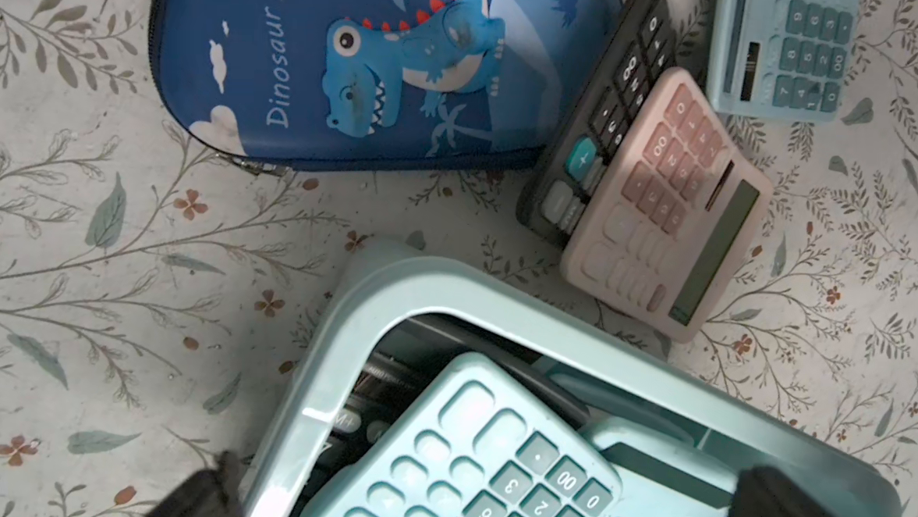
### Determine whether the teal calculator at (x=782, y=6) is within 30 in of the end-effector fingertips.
yes

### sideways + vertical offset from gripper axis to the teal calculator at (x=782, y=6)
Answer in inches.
It's 7.4 in to the right and 1.6 in up in the gripper's frame.

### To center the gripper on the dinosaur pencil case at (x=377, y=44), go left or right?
From what I can see, left.

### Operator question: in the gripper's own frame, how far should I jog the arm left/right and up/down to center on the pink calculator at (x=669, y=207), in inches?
In the gripper's frame, pointing the fingers straight at the pink calculator at (x=669, y=207) calls for a shift of 4.3 in to the right and 2.1 in down.

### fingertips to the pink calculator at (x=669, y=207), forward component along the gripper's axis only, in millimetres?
About 204 mm along the axis.

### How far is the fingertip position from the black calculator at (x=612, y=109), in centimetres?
The gap is 18.2 cm.

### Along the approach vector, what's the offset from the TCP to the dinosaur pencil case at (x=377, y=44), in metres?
0.180 m in the pointing direction.

